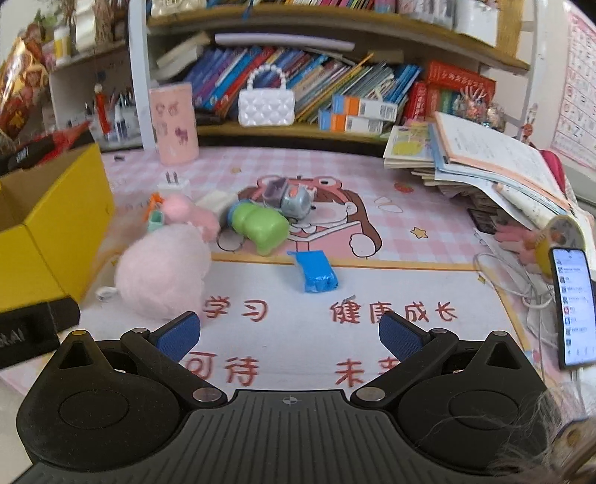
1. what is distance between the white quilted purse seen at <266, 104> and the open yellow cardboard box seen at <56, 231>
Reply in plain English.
The estimated distance from the open yellow cardboard box seen at <56, 231> to the white quilted purse seen at <266, 104> is 492mm.
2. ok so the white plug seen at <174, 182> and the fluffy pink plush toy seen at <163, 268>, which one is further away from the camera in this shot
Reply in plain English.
Of the white plug seen at <174, 182> and the fluffy pink plush toy seen at <163, 268>, the camera is farther from the white plug.
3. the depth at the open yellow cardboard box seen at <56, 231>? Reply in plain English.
The depth at the open yellow cardboard box seen at <56, 231> is 210mm.
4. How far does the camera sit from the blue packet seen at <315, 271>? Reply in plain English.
In this image, the depth of the blue packet seen at <315, 271> is roughly 273mm.
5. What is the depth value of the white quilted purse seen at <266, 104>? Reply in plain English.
The depth of the white quilted purse seen at <266, 104> is 553mm.
